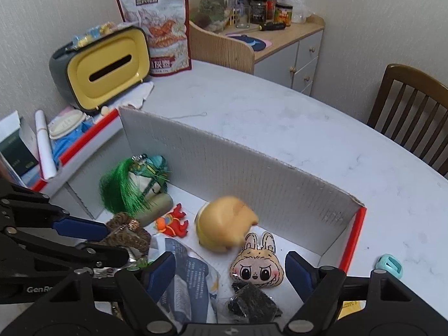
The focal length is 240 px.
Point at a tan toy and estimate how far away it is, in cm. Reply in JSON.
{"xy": [223, 222], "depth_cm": 21.4}
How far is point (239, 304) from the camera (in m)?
0.197
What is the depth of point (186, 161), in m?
0.261
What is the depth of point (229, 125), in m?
0.387
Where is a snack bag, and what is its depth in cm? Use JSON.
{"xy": [160, 7], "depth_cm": 36.0}
